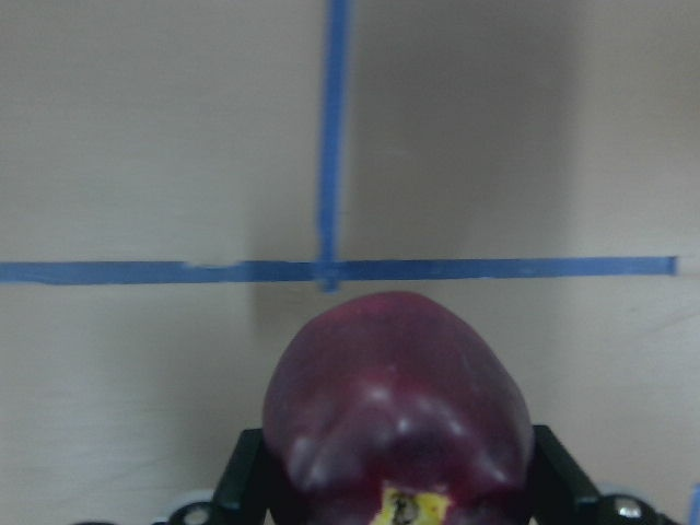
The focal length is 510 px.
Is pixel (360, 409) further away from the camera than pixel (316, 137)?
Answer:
no
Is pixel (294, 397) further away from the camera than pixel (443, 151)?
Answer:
no
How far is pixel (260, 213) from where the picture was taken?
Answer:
That's 0.233 m.
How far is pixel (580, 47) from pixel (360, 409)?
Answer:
Roughly 0.218 m.
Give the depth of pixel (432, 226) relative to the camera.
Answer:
0.251 m.
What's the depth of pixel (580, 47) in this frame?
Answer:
0.249 m.
